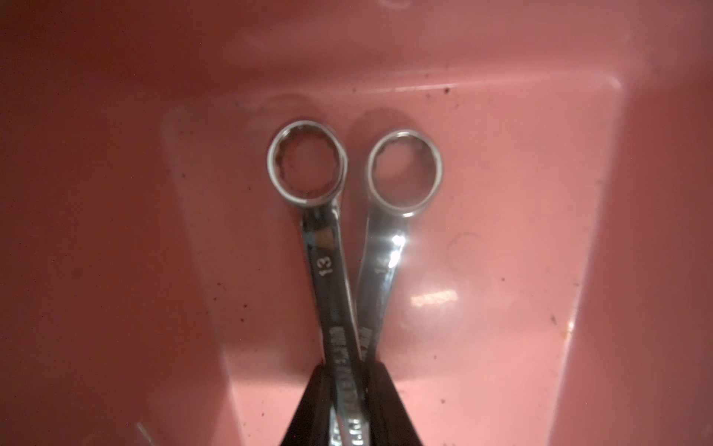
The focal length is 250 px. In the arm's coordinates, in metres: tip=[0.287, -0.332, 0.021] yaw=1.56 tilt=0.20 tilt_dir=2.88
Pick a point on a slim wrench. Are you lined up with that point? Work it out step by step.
Slim wrench: pixel (320, 231)
Going straight down, the gripper lands at: (352, 366)
Offset right in the image: about -0.010 m
Offset up in the image: about 0.053 m
Image right, in the arm's axes = (cos(yaw), sin(yaw)) = (cos(1.56), sin(1.56)) = (0.011, 1.000)
Image up, in the arm's axes = (-sin(yaw), cos(yaw)) = (-1.000, 0.011)
Move = offset right * image right + offset up * image up = -0.010 * (0.011, 1.000) + 0.053 * (-1.000, 0.011) = (-0.053, -0.009) m
New position = tip + move = (0.287, -0.332) + (-0.053, -0.009) = (0.234, -0.341) m
Length of the move = sqrt((-0.053)^2 + (-0.009)^2) = 0.054 m
Lined up (within 0.02 m)? 0.054 >= 0.02, so no
